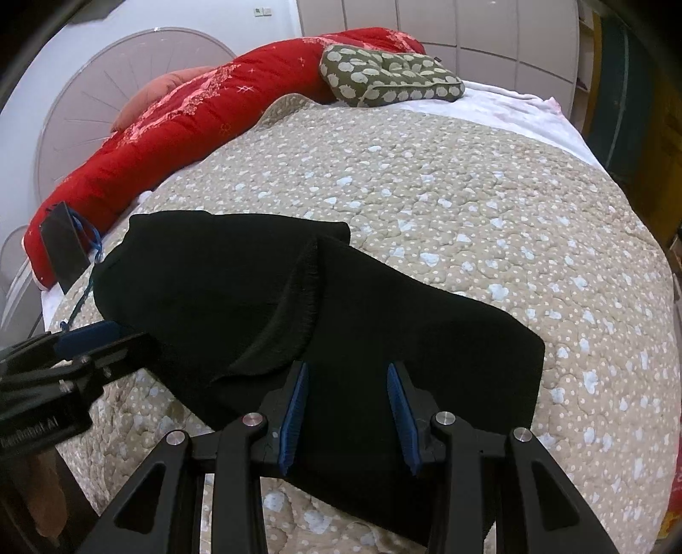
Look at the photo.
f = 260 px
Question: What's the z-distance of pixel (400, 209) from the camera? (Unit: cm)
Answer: Maybe 23.4 cm.

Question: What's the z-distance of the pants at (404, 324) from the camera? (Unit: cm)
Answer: Maybe 13.2 cm.

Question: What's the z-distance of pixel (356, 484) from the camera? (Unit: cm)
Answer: Maybe 9.4 cm.

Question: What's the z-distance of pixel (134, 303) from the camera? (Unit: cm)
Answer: Maybe 17.9 cm.

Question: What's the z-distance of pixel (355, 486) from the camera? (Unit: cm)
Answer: Maybe 9.4 cm.

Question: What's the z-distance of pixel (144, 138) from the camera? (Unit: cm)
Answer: Maybe 31.1 cm.

